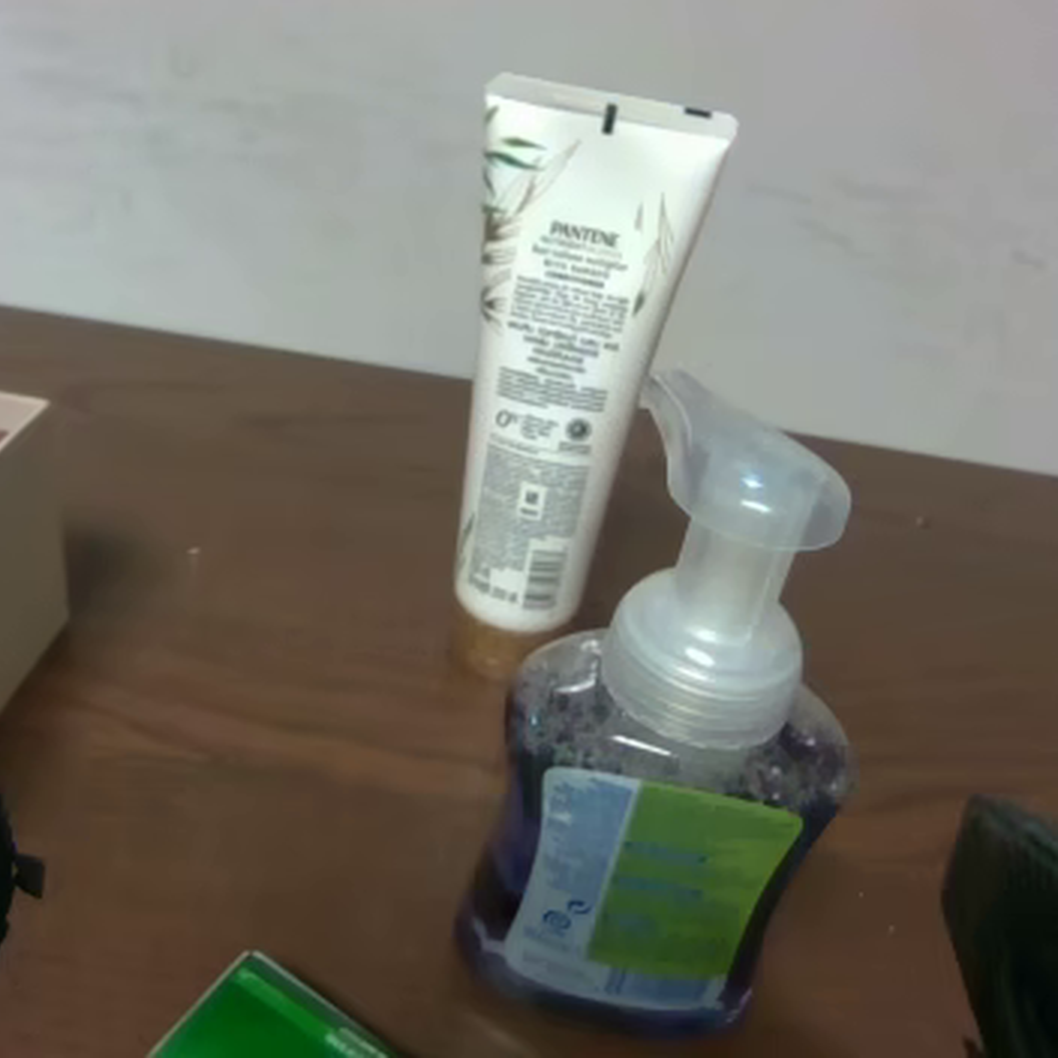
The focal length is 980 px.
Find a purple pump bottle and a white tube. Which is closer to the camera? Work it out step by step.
Purple pump bottle: pixel (671, 788), depth ≈ 20.5 cm
White tube: pixel (572, 353), depth ≈ 31.3 cm
Depths: 20.5 < 31.3
Closer: purple pump bottle
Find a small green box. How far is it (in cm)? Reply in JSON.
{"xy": [266, 1014], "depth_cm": 22.4}
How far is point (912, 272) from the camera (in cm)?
55.4
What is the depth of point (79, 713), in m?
0.333
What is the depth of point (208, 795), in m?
0.310
